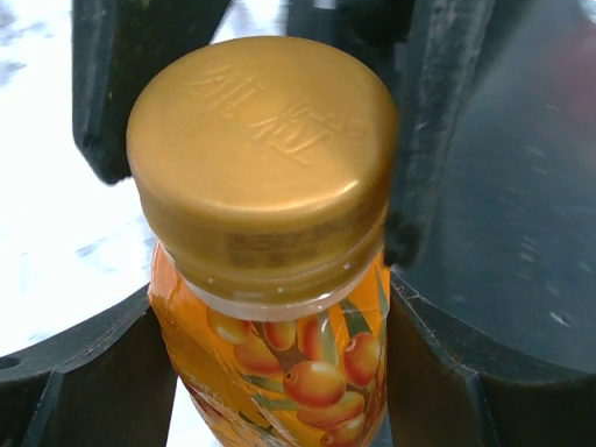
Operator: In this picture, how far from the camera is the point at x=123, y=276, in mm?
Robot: Approximately 304mm
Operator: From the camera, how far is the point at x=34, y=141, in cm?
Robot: Approximately 30.5cm
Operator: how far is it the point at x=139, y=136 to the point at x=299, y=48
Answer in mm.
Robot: Approximately 30mm
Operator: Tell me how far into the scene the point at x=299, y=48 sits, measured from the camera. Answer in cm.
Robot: Approximately 7.5cm
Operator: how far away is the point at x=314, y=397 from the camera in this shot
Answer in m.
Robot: Approximately 0.097m
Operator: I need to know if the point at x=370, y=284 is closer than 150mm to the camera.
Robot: Yes
